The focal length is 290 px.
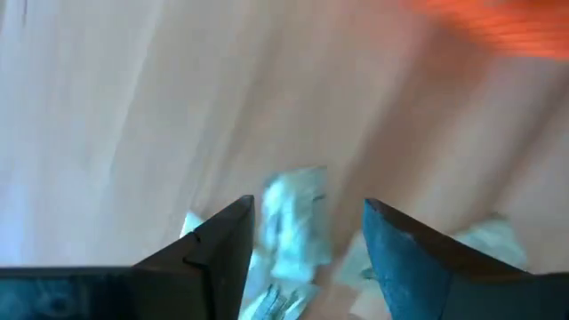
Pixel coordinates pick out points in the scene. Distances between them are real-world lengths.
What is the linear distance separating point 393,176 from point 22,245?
0.256 meters

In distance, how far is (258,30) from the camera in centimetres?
15.7

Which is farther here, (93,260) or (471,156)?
(93,260)

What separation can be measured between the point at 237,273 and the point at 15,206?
8.12 inches

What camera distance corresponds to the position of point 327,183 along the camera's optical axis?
0.171 meters

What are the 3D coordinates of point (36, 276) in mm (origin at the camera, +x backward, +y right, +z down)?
(-34, -30, 14)

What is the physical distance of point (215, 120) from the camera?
0.170 meters

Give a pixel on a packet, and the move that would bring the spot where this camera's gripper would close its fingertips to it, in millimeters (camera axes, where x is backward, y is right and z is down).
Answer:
[292, 221], offset (-58, -6, 15)

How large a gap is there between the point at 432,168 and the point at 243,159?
0.360 feet

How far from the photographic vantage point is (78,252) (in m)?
0.199

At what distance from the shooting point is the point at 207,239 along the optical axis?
0.231 feet

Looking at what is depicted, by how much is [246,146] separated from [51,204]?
0.468 ft

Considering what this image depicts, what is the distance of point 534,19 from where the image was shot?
4.14 inches

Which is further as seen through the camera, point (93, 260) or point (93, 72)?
point (93, 260)

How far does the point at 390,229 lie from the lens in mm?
84

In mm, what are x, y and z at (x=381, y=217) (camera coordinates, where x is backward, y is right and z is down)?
(-89, 30, 17)

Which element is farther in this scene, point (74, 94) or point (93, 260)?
point (93, 260)

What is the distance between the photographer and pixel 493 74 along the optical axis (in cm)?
15.0
